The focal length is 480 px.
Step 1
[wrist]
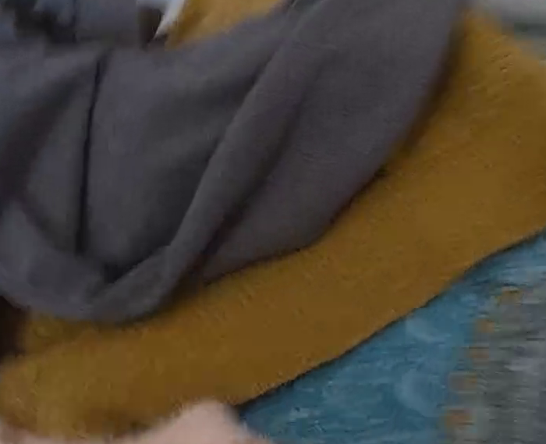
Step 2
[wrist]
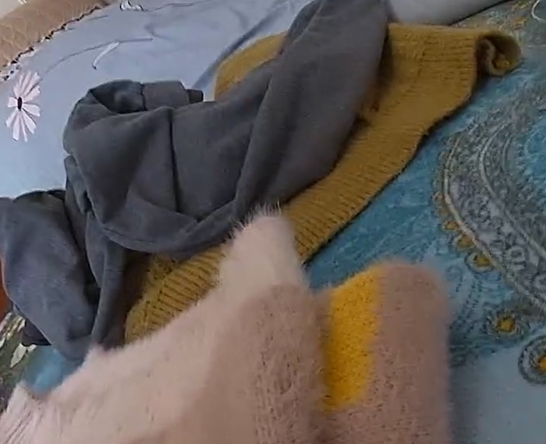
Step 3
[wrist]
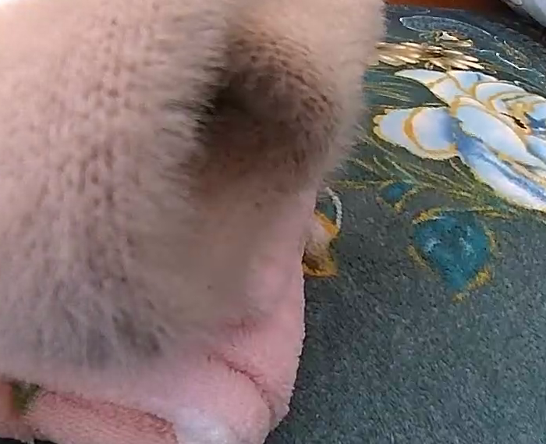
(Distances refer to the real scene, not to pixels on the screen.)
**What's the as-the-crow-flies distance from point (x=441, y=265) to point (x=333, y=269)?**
0.041 metres.

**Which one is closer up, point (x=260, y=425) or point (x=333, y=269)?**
Point (x=260, y=425).

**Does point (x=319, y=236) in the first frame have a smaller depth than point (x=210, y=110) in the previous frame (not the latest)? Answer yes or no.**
Yes.

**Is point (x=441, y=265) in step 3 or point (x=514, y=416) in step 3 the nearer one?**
Point (x=514, y=416) in step 3.

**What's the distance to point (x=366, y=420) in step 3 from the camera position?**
0.115 metres.

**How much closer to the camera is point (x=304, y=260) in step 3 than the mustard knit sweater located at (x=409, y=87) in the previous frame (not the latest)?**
0.187 metres.

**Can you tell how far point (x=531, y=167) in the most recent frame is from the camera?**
0.248 metres.

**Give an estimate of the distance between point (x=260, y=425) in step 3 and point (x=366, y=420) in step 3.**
0.035 metres.

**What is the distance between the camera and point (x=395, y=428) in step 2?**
0.116 metres.

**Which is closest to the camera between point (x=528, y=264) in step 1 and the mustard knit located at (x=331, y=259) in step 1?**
Point (x=528, y=264) in step 1.

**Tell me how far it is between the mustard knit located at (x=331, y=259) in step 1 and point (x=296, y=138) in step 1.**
0.055 metres.

